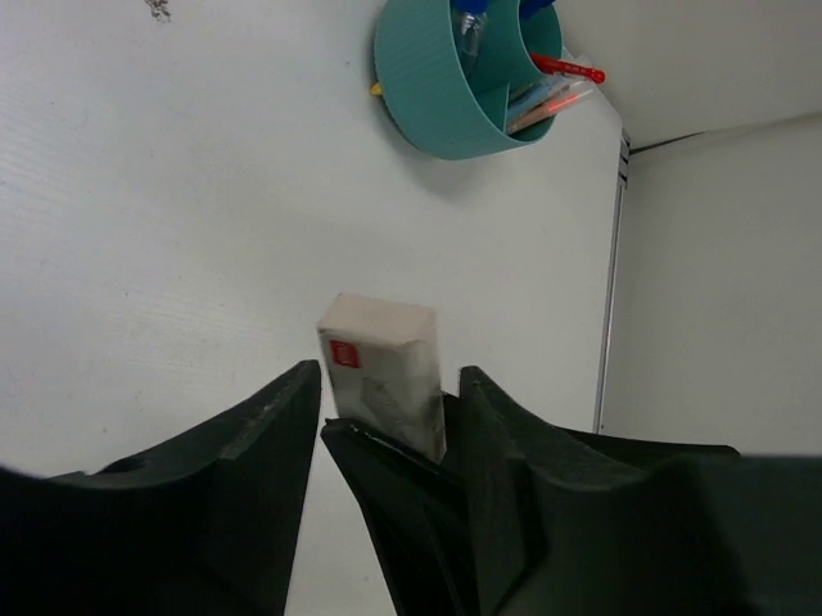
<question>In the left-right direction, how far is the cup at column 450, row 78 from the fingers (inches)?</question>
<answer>1.4 in to the right or so.</answer>
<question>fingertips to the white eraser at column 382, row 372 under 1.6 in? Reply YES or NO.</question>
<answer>YES</answer>
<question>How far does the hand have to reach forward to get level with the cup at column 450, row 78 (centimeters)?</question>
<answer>I'd say 26.0 cm.</answer>
